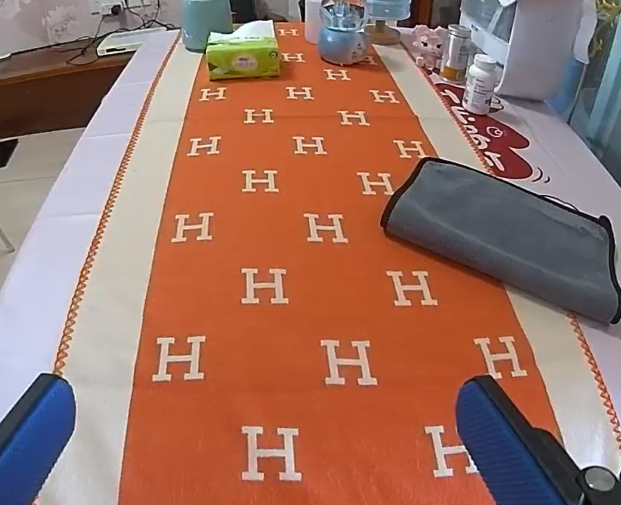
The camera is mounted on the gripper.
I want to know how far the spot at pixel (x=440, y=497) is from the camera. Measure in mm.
The picture puts the spot at pixel (x=440, y=497) at a depth of 308 millimeters.
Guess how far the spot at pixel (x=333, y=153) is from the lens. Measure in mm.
Looking through the camera, the spot at pixel (x=333, y=153) is about 629 millimeters away.
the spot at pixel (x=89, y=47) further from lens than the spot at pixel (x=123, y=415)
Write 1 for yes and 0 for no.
1
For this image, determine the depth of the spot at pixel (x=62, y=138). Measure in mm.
The spot at pixel (x=62, y=138) appears at a camera distance of 2046 millimeters.
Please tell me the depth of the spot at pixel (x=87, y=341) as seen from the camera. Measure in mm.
The picture puts the spot at pixel (x=87, y=341) at a depth of 390 millimeters.
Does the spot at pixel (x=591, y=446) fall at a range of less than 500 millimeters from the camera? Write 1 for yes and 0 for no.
1
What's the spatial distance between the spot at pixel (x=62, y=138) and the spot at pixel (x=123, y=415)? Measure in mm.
In the real scene, the spot at pixel (x=62, y=138) and the spot at pixel (x=123, y=415) are separated by 2161 millimeters, point to point.
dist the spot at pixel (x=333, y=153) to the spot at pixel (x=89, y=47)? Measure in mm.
Going straight from the spot at pixel (x=333, y=153) to the spot at pixel (x=89, y=47) covers 2059 millimeters.
